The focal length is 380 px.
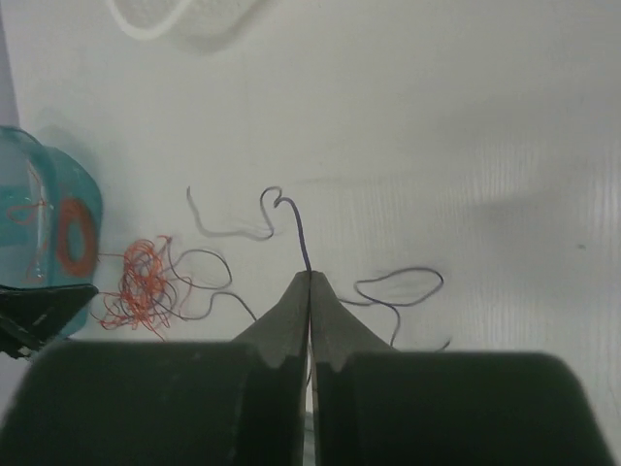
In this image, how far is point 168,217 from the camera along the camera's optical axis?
495 mm

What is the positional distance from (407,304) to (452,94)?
0.175 metres

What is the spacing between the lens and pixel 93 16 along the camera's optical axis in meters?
0.529

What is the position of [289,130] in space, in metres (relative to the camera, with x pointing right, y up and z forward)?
(-0.024, 0.103, 0.374)

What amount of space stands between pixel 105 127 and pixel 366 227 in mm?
434

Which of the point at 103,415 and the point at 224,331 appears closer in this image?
the point at 103,415

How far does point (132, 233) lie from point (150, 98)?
190 mm

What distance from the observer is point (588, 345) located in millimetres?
261

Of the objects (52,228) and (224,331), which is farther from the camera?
(52,228)

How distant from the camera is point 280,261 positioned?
402 millimetres

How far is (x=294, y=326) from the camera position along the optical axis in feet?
0.290

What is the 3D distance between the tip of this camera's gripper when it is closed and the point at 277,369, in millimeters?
108

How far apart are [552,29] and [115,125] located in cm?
52.2

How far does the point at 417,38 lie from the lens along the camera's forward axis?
0.297 meters

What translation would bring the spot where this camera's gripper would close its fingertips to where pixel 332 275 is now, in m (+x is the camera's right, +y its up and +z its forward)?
(0.019, -0.021, 0.219)

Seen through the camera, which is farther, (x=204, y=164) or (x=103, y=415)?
(x=204, y=164)

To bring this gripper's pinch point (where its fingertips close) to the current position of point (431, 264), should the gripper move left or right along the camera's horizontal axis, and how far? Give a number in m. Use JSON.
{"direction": "right", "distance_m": 0.099}

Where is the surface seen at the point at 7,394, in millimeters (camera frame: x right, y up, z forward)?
(-614, -320, 747)

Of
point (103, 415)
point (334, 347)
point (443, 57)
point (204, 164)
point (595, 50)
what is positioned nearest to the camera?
point (103, 415)

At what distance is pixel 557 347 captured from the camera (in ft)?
0.890

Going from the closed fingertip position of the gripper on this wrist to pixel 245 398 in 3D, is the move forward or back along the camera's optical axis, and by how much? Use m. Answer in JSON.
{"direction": "back", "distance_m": 0.116}

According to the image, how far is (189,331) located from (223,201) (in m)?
0.190

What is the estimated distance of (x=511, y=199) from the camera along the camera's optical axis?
10.83 inches

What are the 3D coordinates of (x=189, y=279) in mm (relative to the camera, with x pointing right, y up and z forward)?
(-160, -56, 486)

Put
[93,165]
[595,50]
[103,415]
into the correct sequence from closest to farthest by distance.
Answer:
[103,415] → [595,50] → [93,165]

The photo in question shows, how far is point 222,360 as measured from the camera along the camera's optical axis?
1.30 inches

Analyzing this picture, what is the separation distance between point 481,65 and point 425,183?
93 millimetres
